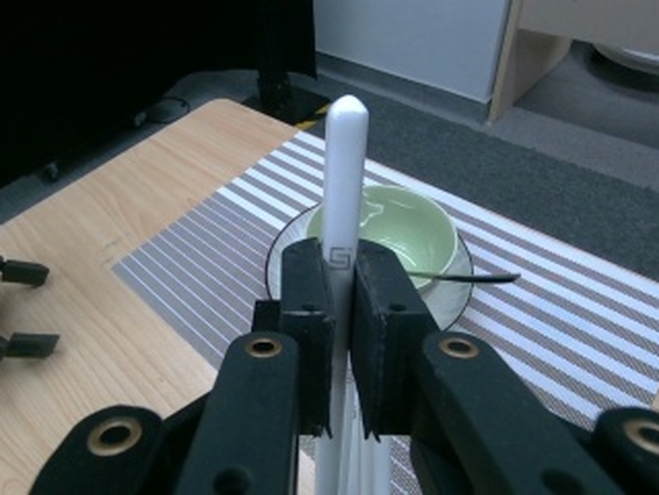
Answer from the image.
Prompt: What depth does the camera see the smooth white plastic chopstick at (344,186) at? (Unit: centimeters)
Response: About 8.6cm.

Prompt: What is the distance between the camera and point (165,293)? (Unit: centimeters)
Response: About 43.2cm.

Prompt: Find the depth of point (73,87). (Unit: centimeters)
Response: About 138.5cm.

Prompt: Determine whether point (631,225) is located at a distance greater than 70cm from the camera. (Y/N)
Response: Y.

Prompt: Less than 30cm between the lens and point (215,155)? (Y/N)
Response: N.

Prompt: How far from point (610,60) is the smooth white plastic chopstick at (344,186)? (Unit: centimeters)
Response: About 210.1cm.

